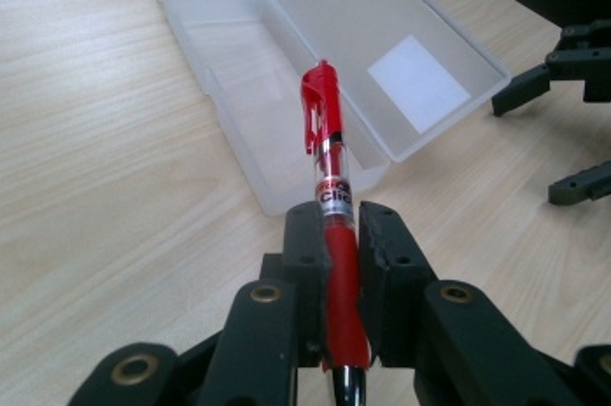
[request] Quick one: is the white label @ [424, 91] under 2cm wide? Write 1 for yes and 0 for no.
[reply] 0
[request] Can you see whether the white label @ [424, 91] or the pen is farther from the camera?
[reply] The white label
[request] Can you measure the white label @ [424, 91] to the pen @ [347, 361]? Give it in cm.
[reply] 16.6cm
